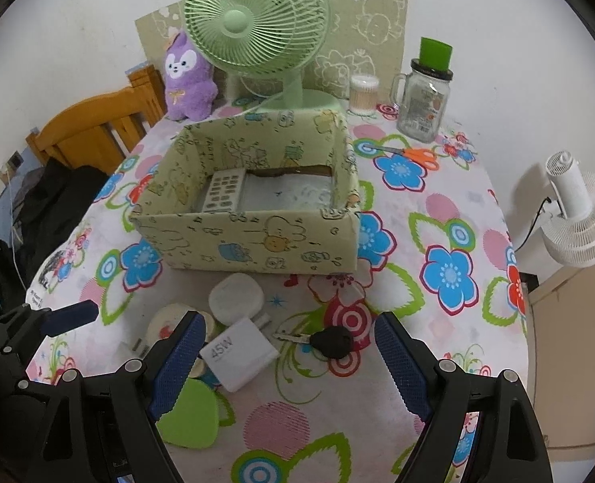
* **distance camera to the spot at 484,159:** 49.5 centimetres.
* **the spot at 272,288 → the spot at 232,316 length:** 5.1 centimetres.
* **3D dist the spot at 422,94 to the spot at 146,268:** 47.4 centimetres.
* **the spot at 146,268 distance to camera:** 26.7 centimetres.
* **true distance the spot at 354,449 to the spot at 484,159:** 69.3 centimetres.
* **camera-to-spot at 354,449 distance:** 15.5 centimetres.
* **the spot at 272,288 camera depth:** 24.7 centimetres.
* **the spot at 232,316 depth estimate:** 21.9 centimetres.
